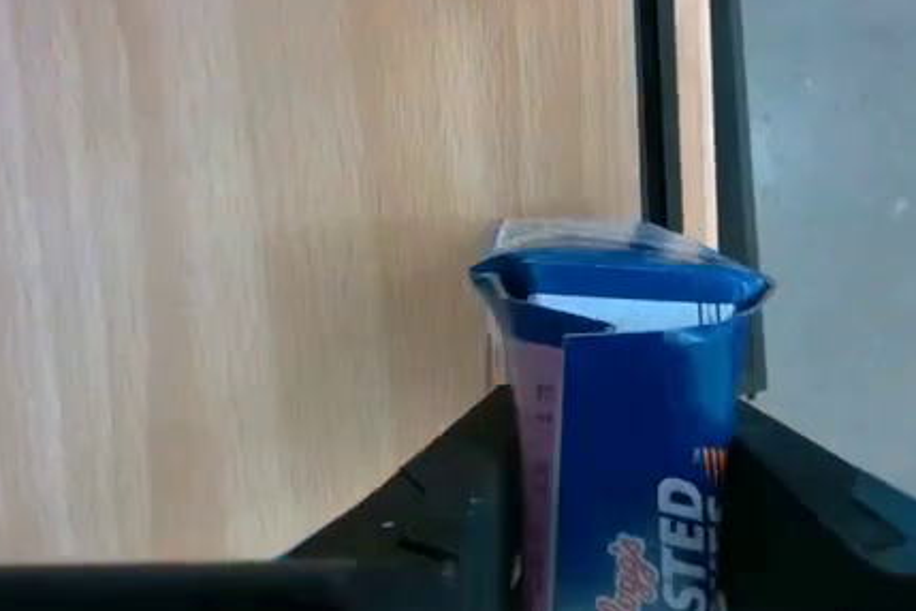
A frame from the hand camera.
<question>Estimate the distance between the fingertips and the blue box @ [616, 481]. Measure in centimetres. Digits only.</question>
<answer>3.4</answer>
